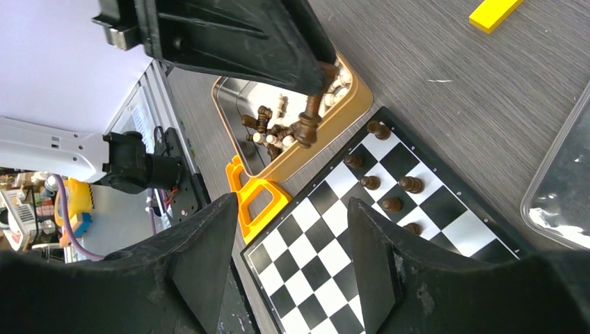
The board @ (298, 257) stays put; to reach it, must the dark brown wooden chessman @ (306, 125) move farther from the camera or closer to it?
farther
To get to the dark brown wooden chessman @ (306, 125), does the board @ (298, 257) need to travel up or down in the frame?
up
